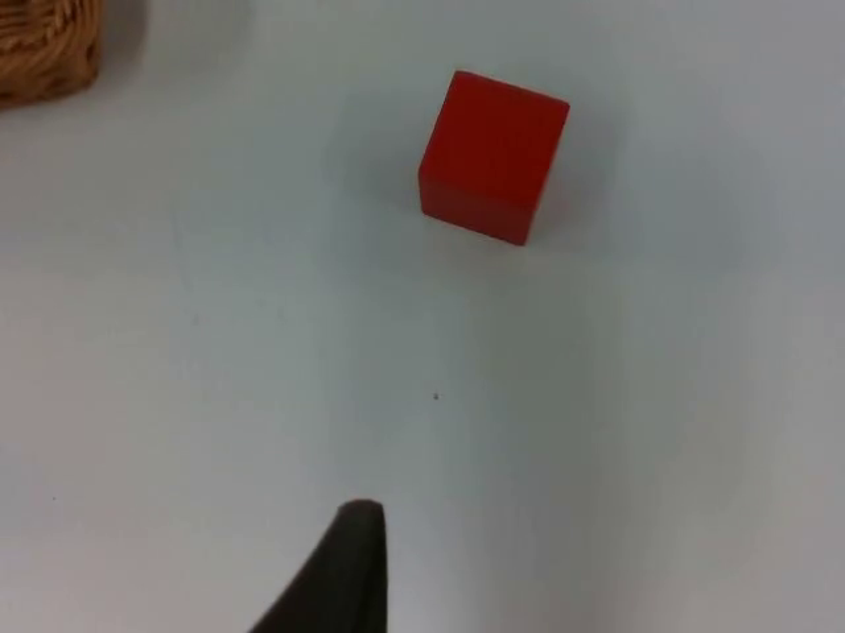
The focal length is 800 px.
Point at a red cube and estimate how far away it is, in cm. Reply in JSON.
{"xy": [491, 156], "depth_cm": 32.2}
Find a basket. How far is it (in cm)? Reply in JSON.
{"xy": [46, 54], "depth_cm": 31.9}
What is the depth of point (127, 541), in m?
0.342
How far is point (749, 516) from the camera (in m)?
0.335
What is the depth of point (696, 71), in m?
0.380
